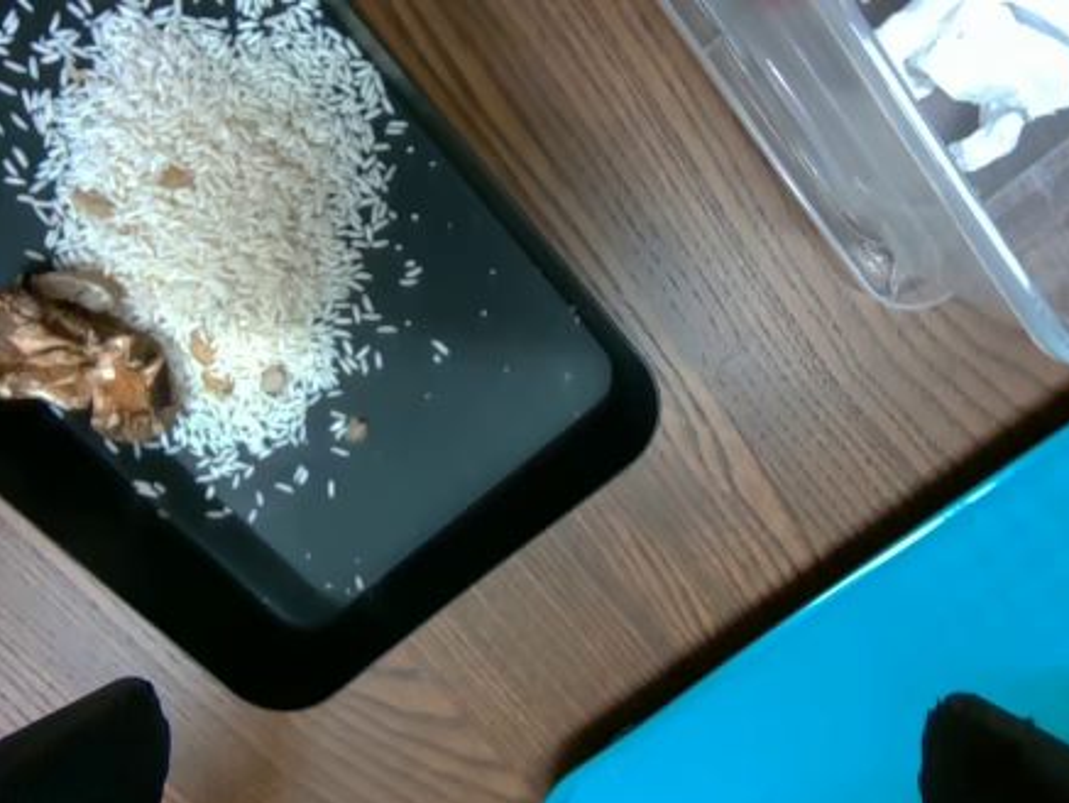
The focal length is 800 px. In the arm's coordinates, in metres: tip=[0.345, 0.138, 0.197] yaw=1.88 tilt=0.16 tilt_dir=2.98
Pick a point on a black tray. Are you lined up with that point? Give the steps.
Black tray: pixel (510, 427)
Spot straight below the gripper: (508, 363)
Offset right in the image ≈ 0.000 m
Offset up in the image ≈ -0.024 m
Image right, in the arm's axes = (cos(yaw), sin(yaw)) = (cos(1.88), sin(1.88)) = (-0.304, 0.953)
Image up, in the arm's axes = (-sin(yaw), cos(yaw)) = (-0.953, -0.304)
Move = offset right * image right + offset up * image up = 0.000 * (-0.304, 0.953) + (-0.024) * (-0.953, -0.304) = (0.023, 0.007) m
New position = tip + move = (0.345, 0.138) + (0.023, 0.007) = (0.368, 0.145) m
Distance to move = sqrt(0.023^2 + 0.007^2) = 0.024 m
Lined up (within 0.02 m)? 0.024 >= 0.02, so no
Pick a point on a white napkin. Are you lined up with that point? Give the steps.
White napkin: pixel (1021, 57)
Spot straight below the gripper: (508, 363)
Offset right in the image ≈ 0.148 m
Offset up in the image ≈ 0.099 m
Image right, in the arm's axes = (cos(yaw), sin(yaw)) = (cos(1.88), sin(1.88)) = (-0.304, 0.953)
Image up, in the arm's axes = (-sin(yaw), cos(yaw)) = (-0.953, -0.304)
Move = offset right * image right + offset up * image up = 0.148 * (-0.304, 0.953) + 0.099 * (-0.953, -0.304) = (-0.139, 0.111) m
New position = tip + move = (0.345, 0.138) + (-0.139, 0.111) = (0.206, 0.249) m
Distance to move = sqrt((-0.139)^2 + 0.111^2) = 0.178 m
Lined up (within 0.02 m)? 0.178 >= 0.02, so no
